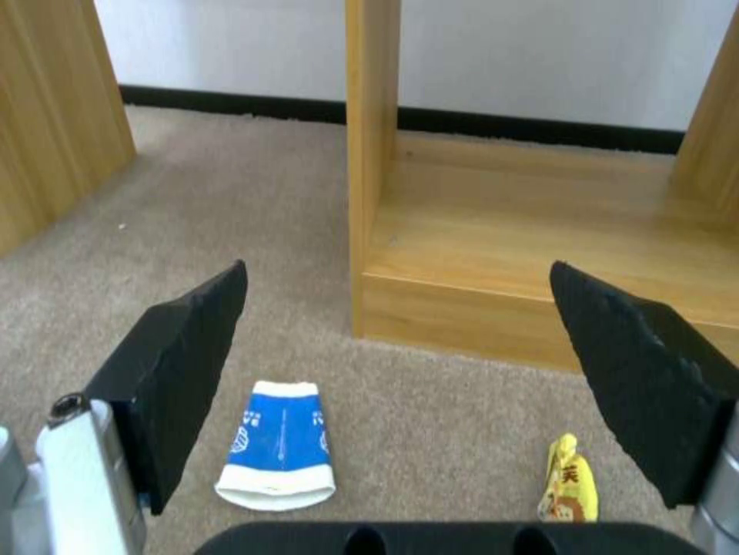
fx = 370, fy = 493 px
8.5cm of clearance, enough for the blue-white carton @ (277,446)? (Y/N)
N
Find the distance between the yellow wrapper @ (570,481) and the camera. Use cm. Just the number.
39.6
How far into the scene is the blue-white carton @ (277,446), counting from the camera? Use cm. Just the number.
42.1
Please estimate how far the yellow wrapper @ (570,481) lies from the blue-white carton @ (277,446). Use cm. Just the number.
32.2
